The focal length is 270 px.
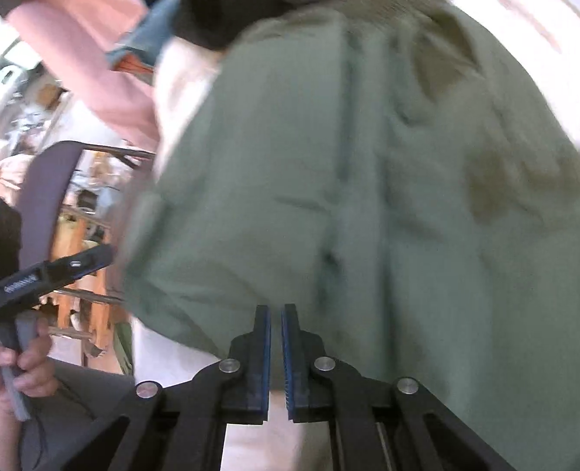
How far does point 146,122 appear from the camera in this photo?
0.705 meters

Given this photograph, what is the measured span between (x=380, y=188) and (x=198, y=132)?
0.222 m

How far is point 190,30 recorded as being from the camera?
13.88 inches

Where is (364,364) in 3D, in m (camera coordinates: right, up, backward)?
(0.049, -0.082, -0.154)

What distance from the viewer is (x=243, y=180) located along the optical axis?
0.234 meters

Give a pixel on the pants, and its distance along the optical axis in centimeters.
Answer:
(393, 196), 18.4 centimeters

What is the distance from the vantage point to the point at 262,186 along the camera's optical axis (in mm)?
223

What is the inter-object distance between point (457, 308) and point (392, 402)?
0.349 ft

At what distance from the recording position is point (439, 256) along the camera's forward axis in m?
0.160

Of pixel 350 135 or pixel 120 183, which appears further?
pixel 120 183

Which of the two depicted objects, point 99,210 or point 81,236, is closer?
point 81,236

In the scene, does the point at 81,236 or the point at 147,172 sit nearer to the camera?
the point at 147,172

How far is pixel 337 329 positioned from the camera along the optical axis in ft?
0.556

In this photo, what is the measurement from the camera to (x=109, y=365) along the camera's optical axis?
1.203 meters

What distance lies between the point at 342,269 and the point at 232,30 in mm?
433

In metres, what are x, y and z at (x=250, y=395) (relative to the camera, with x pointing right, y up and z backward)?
(-0.012, -0.050, -0.073)

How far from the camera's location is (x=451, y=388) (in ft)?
0.402

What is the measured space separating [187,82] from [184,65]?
0.132 ft
